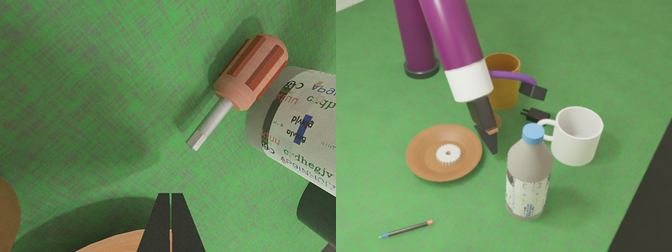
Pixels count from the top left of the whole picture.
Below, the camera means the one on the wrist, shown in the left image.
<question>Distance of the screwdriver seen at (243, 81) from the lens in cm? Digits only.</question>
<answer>11.7</answer>
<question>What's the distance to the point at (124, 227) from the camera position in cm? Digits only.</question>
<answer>14.8</answer>
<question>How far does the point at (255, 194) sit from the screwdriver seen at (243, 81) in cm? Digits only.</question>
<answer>13.7</answer>
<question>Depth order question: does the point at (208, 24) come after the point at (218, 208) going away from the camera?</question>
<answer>no</answer>
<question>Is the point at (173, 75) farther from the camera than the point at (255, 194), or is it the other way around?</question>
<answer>point at (255, 194)</answer>
